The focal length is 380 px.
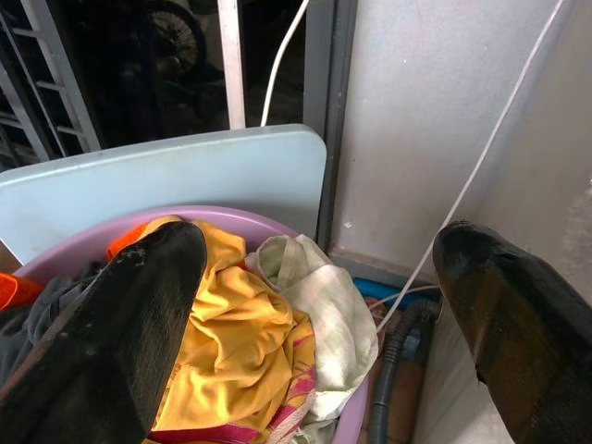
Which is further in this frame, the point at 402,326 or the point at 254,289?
the point at 402,326

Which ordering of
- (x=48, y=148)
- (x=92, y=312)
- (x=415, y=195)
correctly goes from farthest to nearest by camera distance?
(x=48, y=148), (x=415, y=195), (x=92, y=312)

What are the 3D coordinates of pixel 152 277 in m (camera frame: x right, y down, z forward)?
(-0.028, 0.011, 0.070)

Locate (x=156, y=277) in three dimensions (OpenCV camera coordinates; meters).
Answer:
(-0.028, 0.011, 0.072)

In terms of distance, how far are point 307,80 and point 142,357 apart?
2.314ft

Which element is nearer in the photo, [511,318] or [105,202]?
[511,318]

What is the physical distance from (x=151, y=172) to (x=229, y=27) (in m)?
0.558

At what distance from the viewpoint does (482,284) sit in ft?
0.265

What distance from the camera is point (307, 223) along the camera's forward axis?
491mm

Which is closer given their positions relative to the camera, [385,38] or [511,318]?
[511,318]

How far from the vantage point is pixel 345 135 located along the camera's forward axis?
807 millimetres

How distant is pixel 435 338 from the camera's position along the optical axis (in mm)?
857

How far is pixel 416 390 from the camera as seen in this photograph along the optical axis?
0.832 meters

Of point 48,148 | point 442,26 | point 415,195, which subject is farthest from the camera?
point 48,148

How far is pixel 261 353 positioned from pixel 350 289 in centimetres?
9.9

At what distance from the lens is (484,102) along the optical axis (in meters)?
0.683

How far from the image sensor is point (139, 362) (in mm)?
64

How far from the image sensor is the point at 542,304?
0.065 metres

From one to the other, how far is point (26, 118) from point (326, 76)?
857 mm

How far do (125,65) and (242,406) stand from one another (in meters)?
1.075

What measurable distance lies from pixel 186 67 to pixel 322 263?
867 mm

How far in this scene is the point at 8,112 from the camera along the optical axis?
1.030m

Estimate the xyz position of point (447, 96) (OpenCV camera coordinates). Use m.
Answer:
(0.273, -0.233, 0.695)
